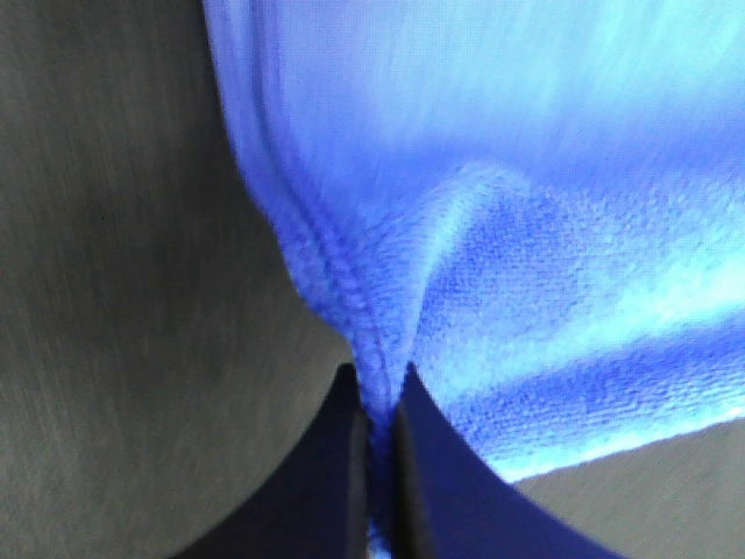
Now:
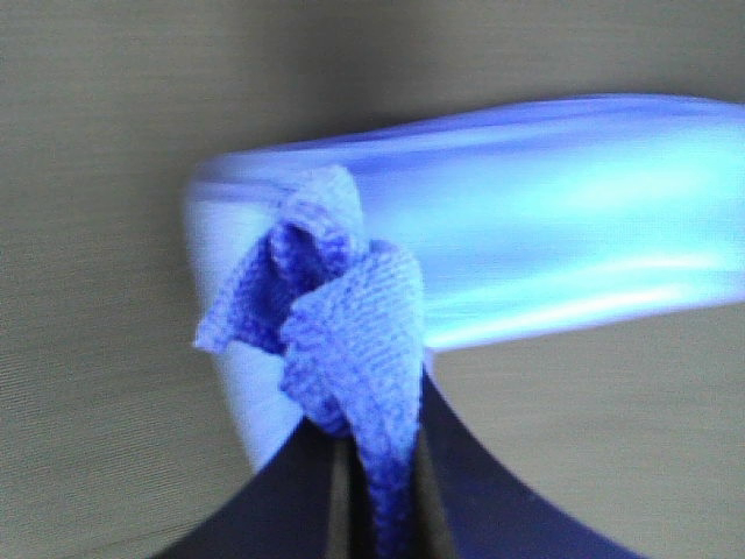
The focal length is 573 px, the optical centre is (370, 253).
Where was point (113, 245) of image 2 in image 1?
out of view
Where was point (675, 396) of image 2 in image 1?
out of view
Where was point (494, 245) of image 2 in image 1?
out of view
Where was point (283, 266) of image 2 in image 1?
moved
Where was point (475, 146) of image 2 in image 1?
out of view
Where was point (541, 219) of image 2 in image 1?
out of view
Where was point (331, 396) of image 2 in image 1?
moved
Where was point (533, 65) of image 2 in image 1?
out of view
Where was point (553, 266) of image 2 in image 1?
out of view
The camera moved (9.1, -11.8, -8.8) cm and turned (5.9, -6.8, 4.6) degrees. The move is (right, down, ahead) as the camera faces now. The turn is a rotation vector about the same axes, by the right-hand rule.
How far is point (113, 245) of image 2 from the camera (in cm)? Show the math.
Same point in image 1: out of view, so can't triangulate
Depth by eye: about 22.2 cm
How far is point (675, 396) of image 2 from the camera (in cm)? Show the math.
Same point in image 1: out of view, so can't triangulate
Depth by eye: about 28.2 cm
